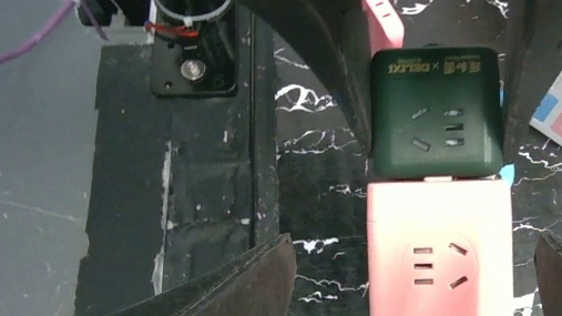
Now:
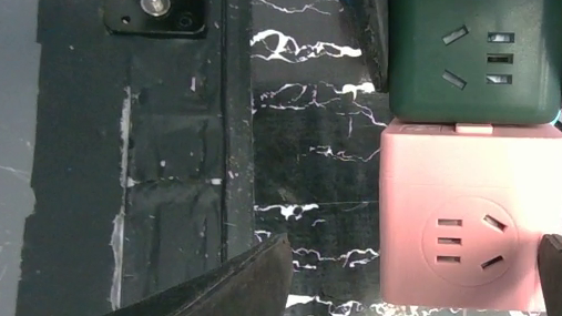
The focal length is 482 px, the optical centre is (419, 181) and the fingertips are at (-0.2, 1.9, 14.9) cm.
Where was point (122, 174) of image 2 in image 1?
[163, 218]
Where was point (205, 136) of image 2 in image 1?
[236, 182]
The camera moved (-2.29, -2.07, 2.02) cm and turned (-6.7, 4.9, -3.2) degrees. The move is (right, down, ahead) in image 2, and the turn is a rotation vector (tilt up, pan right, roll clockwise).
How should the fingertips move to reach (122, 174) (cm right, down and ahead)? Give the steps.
Same point in image 1: (163, 218)
Lens distortion: small
Without the rotation = (163, 218) rotated by (6.7, -4.9, 3.2) degrees = (107, 146)
Shift in y = 146 − 174 = -28 px
Pixels from centre = 146 − 181 = -35 px
Depth = (focal length × move down − pixels from centre × move ahead) / shift = (482 × (-2.07) − (-35) × 2.02) / (-28) = (-997.74 − (-70.7)) / (-28) = -927.04 / (-28) = 33.1 cm
Right of the camera ≈ -20.6 cm
Down from the camera ≈ -0.5 cm
Offset = (right, down, depth) − fingertips = (-20.6, -0.5, 33.1) − (-0.2, 1.9, 14.9) = (-20.4, -2.4, 18.2) cm
Would the fingertips close on that exact spot? no
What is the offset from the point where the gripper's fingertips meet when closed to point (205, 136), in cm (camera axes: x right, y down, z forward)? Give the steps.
Same point in image 1: (236, 182)
Lens distortion: small
Without the rotation = (236, 182) rotated by (6.7, -4.9, 3.2) degrees = (187, 112)
Shift in y = 112 − 136 = -24 px
Pixels from centre = 112 − 181 = -69 px
Depth = (focal length × move down − pixels from centre × move ahead) / shift = (482 × (-2.07) − (-69) × 2.02) / (-24) = (-997.74 − (-139.38)) / (-24) = -858.36 / (-24) = 35.8 cm
Right of the camera = (x − centre x) × depth / focal length = (205 − 419) × 35.8 / 482 = -15.9 cm
Down from the camera = (y − centre y) × depth / focal length = (136 − 181) × 35.8 / 482 = -3.3 cm
Offset = (right, down, depth) − fingertips = (-15.9, -3.3, 35.8) − (-0.2, 1.9, 14.9) = (-15.7, -5.2, 20.9) cm
Would the fingertips close on that exact spot? no
